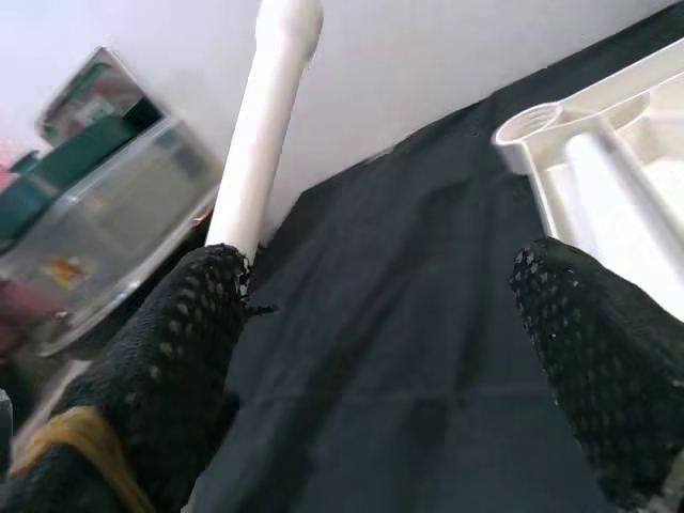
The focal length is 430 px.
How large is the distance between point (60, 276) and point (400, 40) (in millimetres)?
585

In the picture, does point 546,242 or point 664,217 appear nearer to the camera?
point 546,242

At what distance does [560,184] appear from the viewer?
0.28 meters

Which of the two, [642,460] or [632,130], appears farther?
[632,130]

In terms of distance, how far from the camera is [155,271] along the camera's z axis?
642mm

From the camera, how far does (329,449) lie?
0.859ft

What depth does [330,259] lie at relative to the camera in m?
0.48

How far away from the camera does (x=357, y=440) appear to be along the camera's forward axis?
0.26m

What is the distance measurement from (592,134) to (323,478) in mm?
287

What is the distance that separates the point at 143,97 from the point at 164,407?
2.522 feet

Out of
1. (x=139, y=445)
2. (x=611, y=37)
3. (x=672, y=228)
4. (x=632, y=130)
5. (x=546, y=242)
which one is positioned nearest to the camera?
(x=139, y=445)

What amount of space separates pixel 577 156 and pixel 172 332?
29.7cm

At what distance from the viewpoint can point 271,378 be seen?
36.1cm

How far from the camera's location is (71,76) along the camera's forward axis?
28.51 inches

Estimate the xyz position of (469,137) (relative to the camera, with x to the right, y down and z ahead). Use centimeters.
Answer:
(14.8, -13.3, 50.2)

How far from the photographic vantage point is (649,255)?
7.93 inches

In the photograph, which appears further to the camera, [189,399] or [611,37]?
[611,37]

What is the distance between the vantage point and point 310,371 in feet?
1.11

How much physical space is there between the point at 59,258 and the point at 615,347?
0.71 meters

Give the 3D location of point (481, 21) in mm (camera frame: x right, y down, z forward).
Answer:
(156, -257, 482)

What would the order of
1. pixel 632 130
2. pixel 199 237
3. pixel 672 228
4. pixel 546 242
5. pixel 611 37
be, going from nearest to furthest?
pixel 546 242
pixel 672 228
pixel 632 130
pixel 611 37
pixel 199 237

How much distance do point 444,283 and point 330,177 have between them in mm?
426

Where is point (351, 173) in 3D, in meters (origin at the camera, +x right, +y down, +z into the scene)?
(0.014, -0.123, 0.684)
